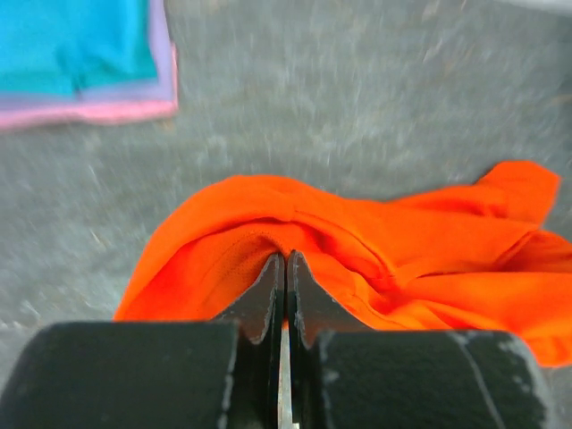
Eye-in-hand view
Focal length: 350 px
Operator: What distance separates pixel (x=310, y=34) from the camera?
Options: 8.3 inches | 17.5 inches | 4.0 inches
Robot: 17.5 inches
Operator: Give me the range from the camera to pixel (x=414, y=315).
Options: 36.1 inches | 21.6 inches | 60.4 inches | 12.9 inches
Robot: 12.9 inches
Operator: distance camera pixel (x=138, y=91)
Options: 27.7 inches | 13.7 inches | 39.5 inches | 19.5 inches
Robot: 13.7 inches
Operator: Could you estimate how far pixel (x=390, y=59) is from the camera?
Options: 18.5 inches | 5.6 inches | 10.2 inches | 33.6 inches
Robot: 18.5 inches
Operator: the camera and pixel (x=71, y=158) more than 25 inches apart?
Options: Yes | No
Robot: No
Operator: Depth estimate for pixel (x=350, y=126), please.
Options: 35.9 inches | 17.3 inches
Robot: 17.3 inches
